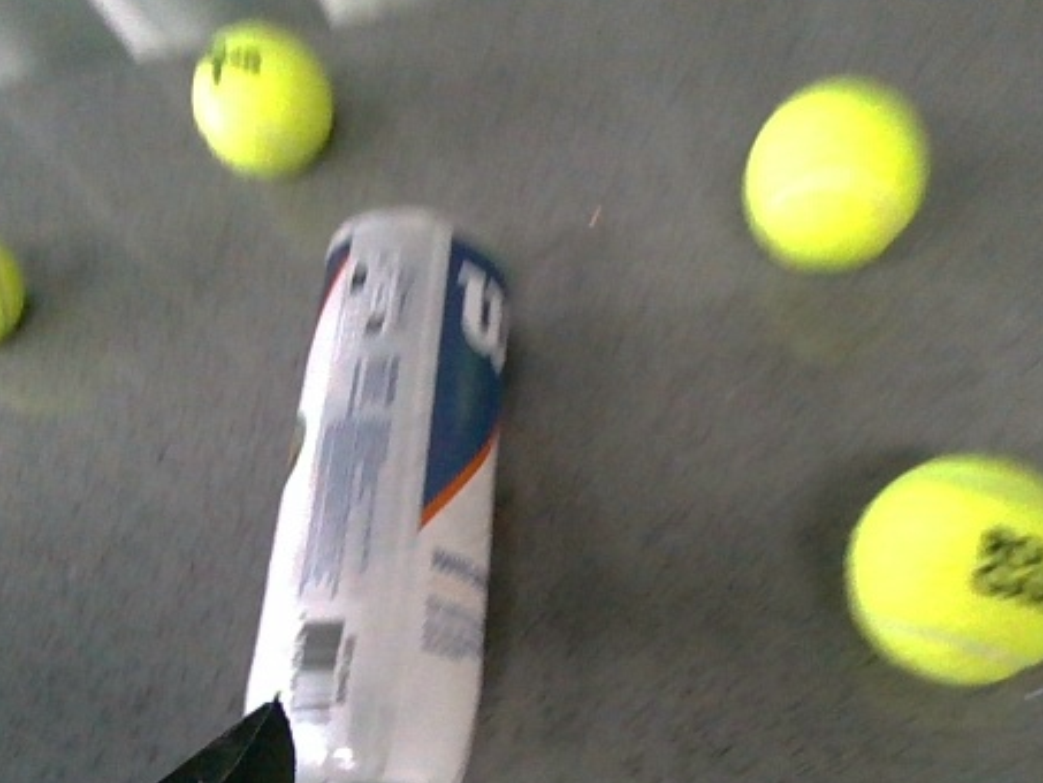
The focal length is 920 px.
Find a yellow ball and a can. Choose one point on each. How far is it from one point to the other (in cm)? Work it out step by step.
Yellow ball: pixel (968, 563), depth ~ 24.2 cm
Can: pixel (369, 643), depth ~ 27.7 cm
Gap across the image ~ 16.8 cm
Depth gap = 27.7 - 24.2 = 3.5 cm
Straight-line distance = sqrt(gap across the image**2 + depth gap**2) = sqrt(16.8**2 + 3.5**2) = 17.2 cm
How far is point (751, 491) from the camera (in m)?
0.339
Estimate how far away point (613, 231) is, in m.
0.417
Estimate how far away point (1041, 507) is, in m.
0.243
